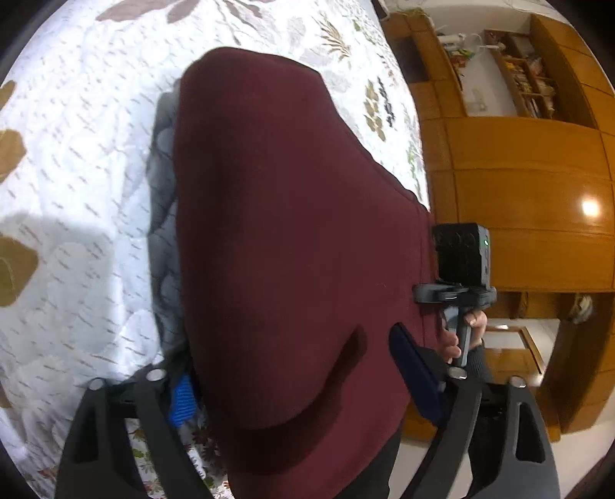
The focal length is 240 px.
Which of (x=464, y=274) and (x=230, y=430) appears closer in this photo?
(x=230, y=430)

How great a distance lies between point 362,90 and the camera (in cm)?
24.4

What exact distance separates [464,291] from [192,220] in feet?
1.007

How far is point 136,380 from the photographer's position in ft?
0.231

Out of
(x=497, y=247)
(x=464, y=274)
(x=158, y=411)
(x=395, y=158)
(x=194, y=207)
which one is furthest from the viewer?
(x=497, y=247)

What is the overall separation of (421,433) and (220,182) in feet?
8.000

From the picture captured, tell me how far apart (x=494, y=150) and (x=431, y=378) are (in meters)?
1.680

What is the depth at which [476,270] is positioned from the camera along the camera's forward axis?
26.8cm

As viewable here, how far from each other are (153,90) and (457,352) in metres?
0.418

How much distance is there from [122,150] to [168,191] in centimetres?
2.8

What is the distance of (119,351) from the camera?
6.6 cm

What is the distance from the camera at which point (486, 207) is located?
114.5cm

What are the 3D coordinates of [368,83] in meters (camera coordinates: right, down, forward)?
(0.089, -0.255, 0.260)

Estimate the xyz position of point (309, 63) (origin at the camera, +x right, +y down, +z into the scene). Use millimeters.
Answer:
(3, -180, 158)

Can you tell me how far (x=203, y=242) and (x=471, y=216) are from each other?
1.615 meters

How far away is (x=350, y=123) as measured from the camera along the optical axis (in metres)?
0.218

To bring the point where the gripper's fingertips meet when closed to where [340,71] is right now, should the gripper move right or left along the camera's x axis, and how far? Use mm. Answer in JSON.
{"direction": "right", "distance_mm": 39}

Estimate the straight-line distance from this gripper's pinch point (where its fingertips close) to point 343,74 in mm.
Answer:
264

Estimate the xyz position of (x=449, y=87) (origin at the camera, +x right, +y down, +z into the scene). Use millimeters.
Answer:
(1011, -1232, 1093)

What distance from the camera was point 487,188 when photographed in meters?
1.119

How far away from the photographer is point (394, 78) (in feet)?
1.248

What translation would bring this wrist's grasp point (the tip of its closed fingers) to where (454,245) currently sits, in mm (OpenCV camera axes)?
(223, -58, 173)

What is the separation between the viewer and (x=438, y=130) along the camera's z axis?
1.243 meters

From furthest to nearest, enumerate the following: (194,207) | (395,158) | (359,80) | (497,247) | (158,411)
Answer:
(497,247), (395,158), (359,80), (194,207), (158,411)

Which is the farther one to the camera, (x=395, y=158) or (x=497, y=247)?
(x=497, y=247)

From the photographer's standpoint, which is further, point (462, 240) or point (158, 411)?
point (462, 240)

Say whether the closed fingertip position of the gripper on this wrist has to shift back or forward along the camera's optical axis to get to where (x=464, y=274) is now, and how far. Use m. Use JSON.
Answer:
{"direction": "forward", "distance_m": 0.153}
